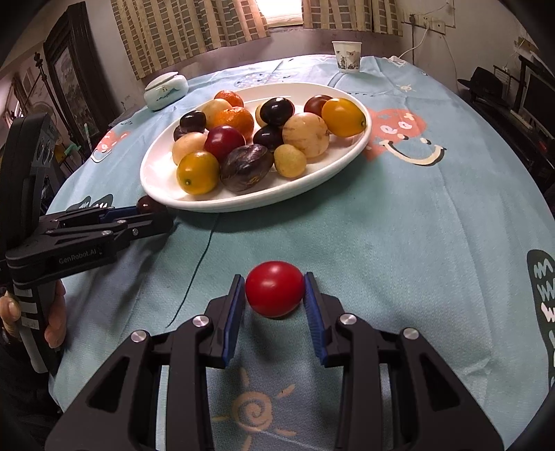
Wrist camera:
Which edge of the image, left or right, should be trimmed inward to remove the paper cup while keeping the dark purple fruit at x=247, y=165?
right
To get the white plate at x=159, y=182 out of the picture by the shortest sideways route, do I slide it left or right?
left
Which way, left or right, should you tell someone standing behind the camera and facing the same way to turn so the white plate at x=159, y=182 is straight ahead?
left
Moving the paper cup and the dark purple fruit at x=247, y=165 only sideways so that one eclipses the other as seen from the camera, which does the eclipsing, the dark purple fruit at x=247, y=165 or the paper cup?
the dark purple fruit
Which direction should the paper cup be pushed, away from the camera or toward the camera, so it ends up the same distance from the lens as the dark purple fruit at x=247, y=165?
toward the camera
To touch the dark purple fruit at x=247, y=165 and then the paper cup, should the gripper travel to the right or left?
right
